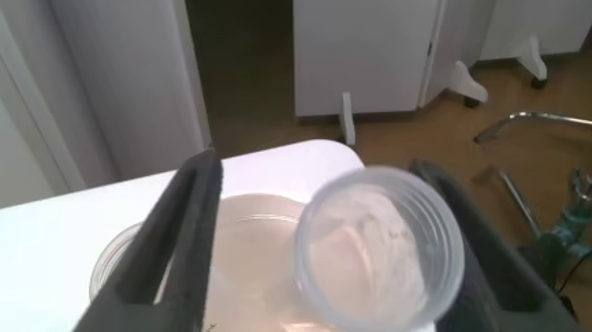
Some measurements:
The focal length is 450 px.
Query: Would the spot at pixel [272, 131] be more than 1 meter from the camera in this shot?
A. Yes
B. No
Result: A
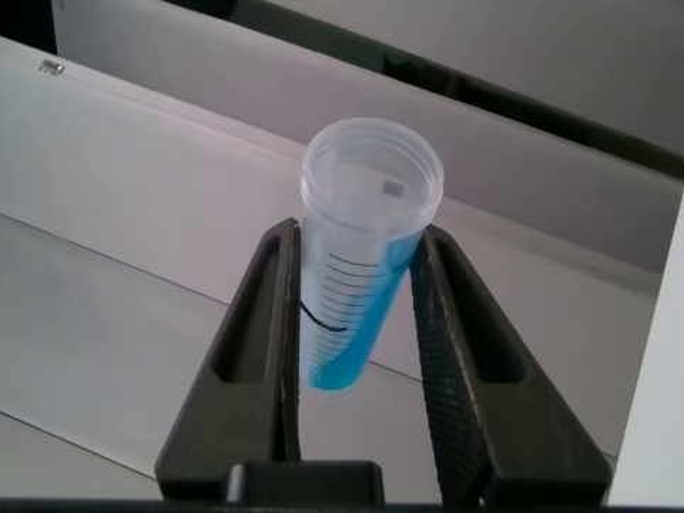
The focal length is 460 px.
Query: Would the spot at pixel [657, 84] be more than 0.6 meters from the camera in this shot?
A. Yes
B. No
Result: A
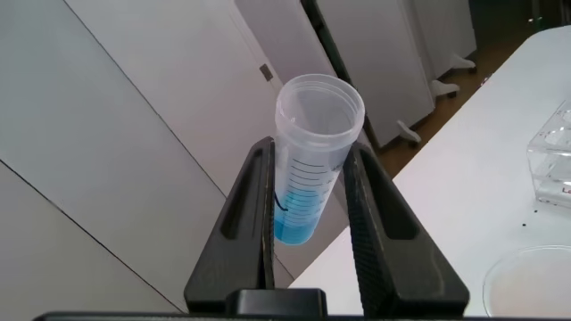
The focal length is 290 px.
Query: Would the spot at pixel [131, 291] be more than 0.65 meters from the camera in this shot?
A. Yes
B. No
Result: A
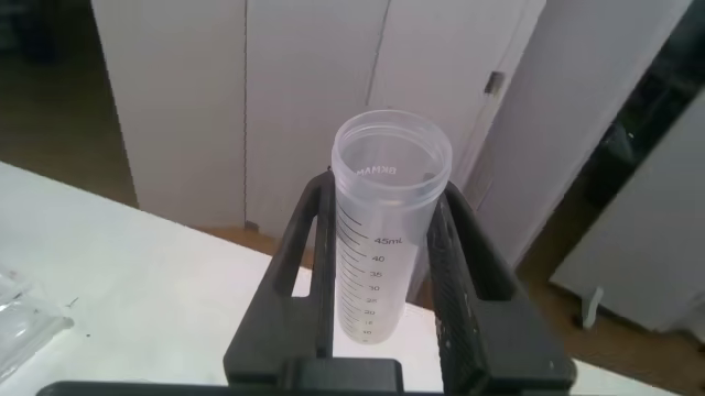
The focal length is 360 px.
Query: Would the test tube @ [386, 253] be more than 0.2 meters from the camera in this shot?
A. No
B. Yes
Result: A
